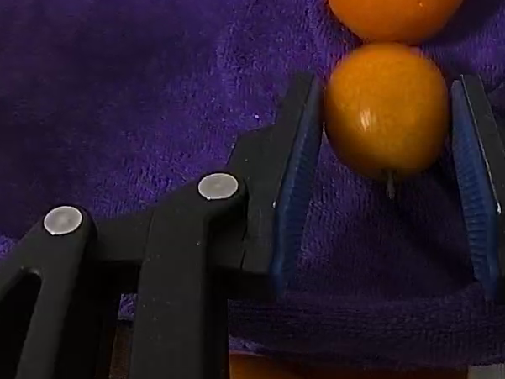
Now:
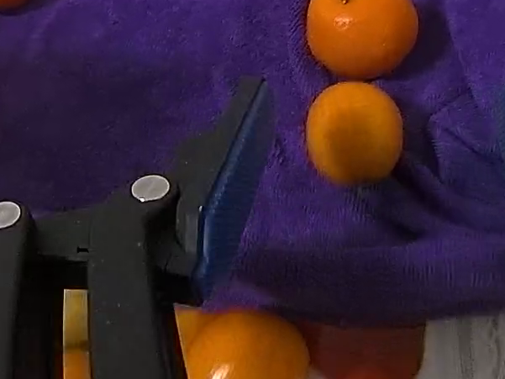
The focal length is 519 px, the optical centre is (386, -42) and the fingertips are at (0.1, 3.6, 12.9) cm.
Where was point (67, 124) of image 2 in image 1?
[55, 109]
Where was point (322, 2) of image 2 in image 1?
out of view
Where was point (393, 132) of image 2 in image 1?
[436, 111]
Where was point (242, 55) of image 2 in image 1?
[254, 14]
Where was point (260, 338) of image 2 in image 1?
out of view
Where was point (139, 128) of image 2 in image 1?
[134, 109]
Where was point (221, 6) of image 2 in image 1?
out of view
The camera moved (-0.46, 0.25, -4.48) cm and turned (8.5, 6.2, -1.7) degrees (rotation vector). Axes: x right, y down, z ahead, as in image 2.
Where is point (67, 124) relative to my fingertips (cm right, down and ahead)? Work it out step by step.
Match in image 1: (55, 109)
Lens distortion: significant, but it mostly cancels in the depth
Corrected for the turn = (55, 109) rotated by (-8.5, -6.2, 1.7) degrees = (-60, 202)
Shift in x = -60 - 67 = -127 px
Pixels from centre = -60 - 386 = -446 px
Depth = (focal length * move right - pixels from centre * move ahead) / shift = (519 * (-0.46) - (-446) * (-4.48)) / (-127) = (-238.74 - 1998.08) / (-127) = -2236.82 / (-127) = 17.6 cm
Right of the camera ≈ -13.1 cm
Down from the camera ≈ 6.9 cm
Offset = (right, down, depth) - fingertips = (-13.1, 6.9, 17.6) - (0.1, 3.6, 12.9) = (-13.2, 3.3, 4.7) cm
Would the fingertips close on that exact spot? no
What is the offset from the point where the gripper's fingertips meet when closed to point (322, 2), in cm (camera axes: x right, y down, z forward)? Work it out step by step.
Match in image 1: out of view, so can't triangulate
Estimated depth ≈ 19.0 cm
Right of the camera = (x - centre x) * depth / focal length = (322 - 386) * 19.0 / 519 = -2.3 cm
Down from the camera = (y - centre y) * depth / focal length = (2 - (-42)) * 19.0 / 519 = 1.6 cm
Offset = (right, down, depth) - fingertips = (-2.3, 1.6, 19.0) - (0.1, 3.6, 12.9) = (-2.4, -2.0, 6.1) cm
Would the fingertips close on that exact spot? no
